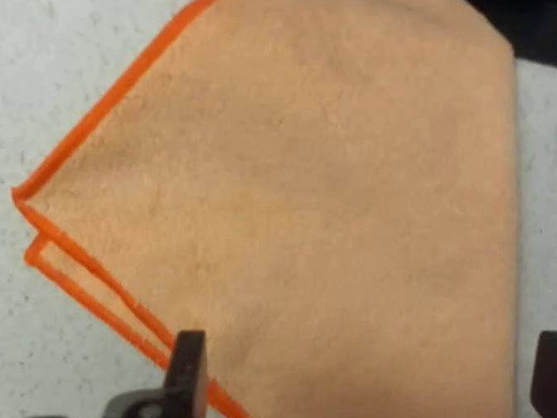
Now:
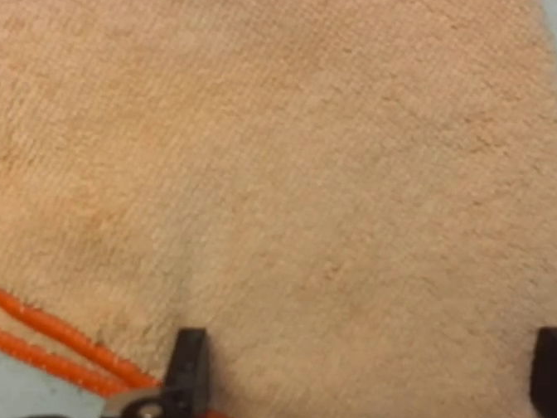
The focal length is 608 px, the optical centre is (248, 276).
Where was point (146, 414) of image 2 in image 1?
on the gripper
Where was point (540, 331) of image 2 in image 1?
on the gripper
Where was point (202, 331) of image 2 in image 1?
on the gripper
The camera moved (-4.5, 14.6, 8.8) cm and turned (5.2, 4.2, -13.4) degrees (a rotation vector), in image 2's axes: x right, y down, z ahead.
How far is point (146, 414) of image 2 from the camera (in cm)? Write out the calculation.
In image 1: it moves with the camera, so can't triangulate
Depth by eye ≈ 11.4 cm
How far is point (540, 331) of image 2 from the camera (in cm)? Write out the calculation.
In image 1: it moves with the camera, so can't triangulate
Depth by eye ≈ 15.5 cm
